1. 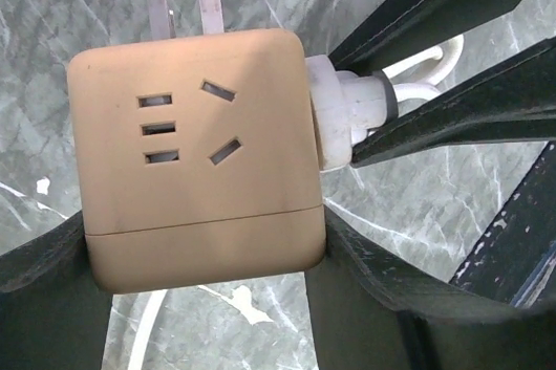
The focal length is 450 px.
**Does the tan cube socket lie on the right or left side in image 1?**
left

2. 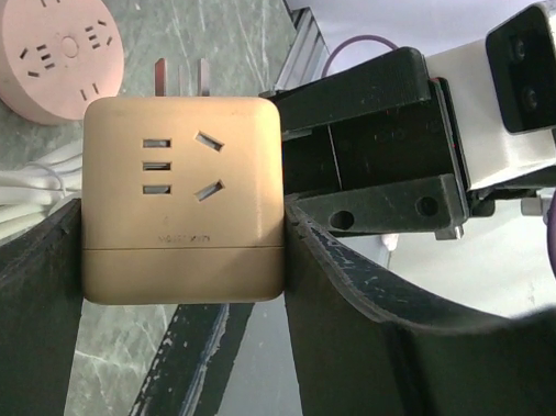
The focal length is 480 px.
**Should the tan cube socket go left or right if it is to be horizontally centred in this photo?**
right

